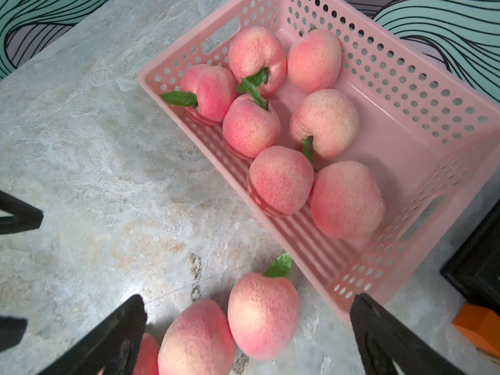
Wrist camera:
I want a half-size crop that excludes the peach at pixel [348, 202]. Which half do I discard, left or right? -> right
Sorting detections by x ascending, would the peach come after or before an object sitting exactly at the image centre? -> after
